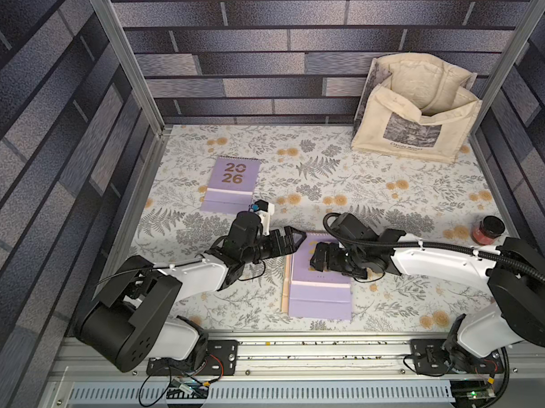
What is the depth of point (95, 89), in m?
0.895
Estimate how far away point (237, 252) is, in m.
0.711
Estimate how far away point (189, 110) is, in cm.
122.5
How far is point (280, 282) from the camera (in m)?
0.870
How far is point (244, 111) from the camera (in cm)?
123.4
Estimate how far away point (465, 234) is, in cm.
95.7
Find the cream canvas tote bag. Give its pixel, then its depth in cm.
(423, 107), 113.5 cm
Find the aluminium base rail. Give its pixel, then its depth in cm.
(380, 372), 74.6 cm
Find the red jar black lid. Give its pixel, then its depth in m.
(490, 227), 0.921 m
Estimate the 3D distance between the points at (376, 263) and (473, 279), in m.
0.177
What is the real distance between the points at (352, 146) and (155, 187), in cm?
68.4
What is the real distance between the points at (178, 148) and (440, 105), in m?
0.924
